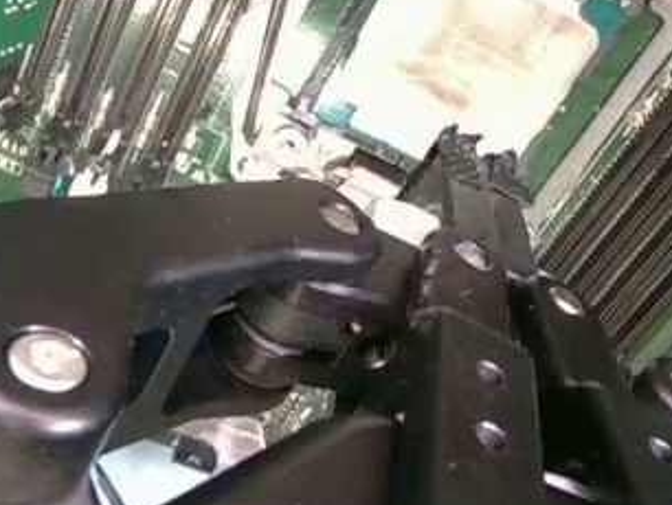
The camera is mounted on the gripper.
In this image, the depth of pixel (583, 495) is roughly 9.0cm.
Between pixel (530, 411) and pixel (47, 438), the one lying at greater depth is pixel (530, 411).
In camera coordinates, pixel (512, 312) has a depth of 12.5cm.
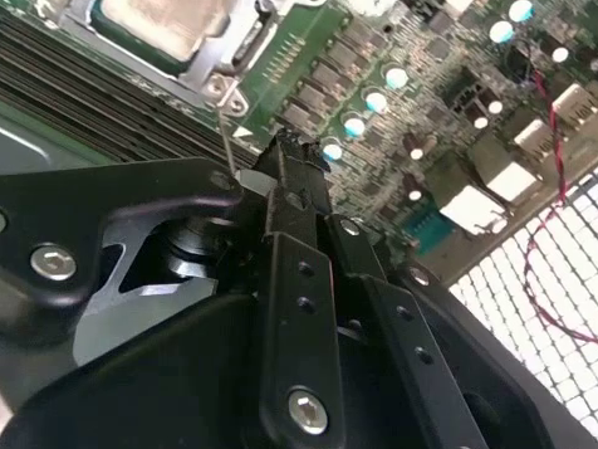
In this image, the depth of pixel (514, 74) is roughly 18.9cm.
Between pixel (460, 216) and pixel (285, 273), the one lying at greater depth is pixel (460, 216).
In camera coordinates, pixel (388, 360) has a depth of 8.4cm.
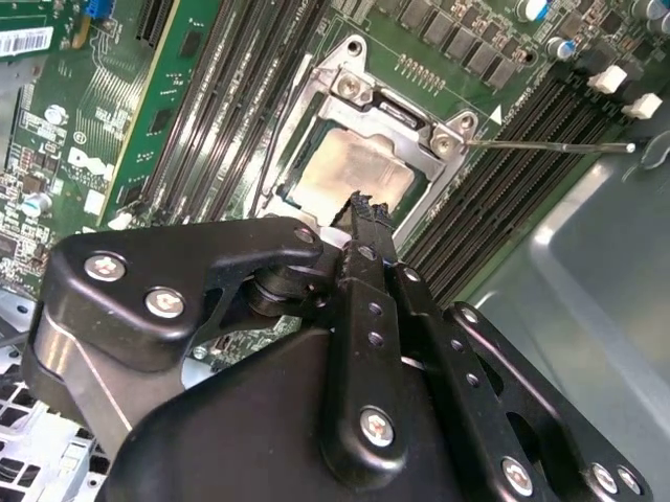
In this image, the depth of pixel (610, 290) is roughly 15.8cm.
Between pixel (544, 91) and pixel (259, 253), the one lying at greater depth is pixel (544, 91).
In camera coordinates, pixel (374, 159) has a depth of 17.5cm.
